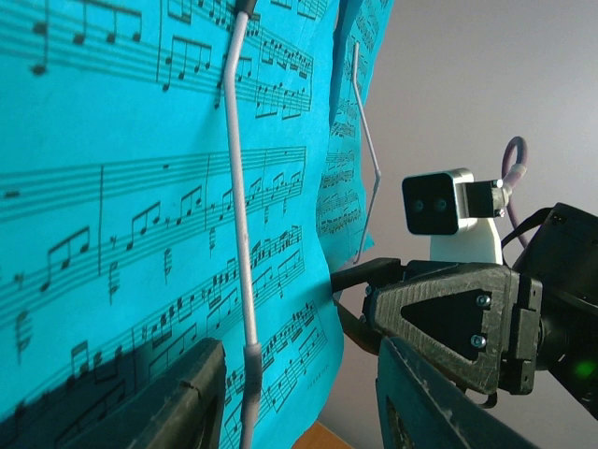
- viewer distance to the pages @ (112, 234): 7.4 centimeters
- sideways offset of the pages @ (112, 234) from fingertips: left: 3.9 centimeters
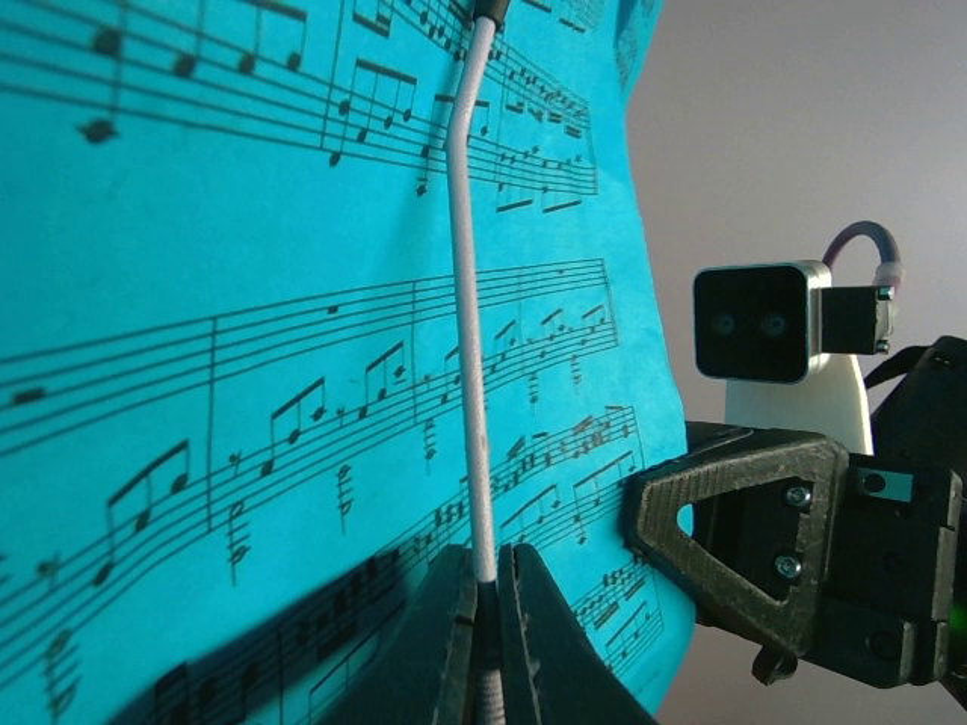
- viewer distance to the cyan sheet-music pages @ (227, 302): 5.7 centimeters
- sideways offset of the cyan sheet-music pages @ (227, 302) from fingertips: left: 2.6 centimeters
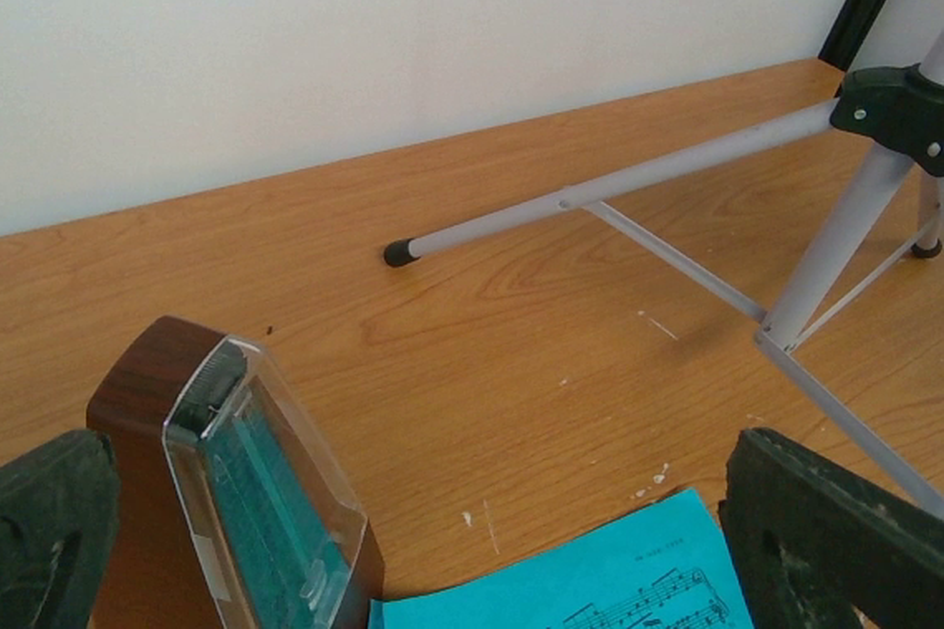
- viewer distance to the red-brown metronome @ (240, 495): 18.5 centimeters
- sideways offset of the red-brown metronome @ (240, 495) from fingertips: left: 5.0 centimeters
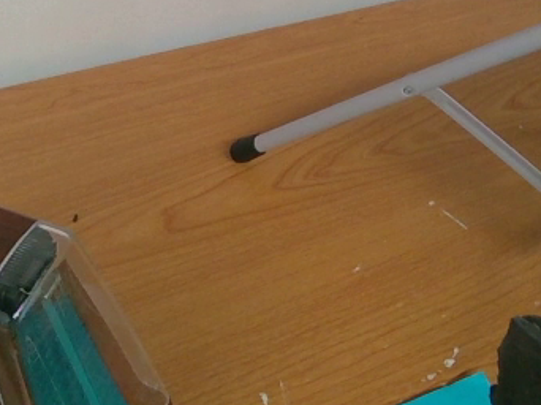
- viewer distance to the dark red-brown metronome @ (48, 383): 18.6 centimeters
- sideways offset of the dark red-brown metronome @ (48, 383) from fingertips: left: 4.6 centimeters
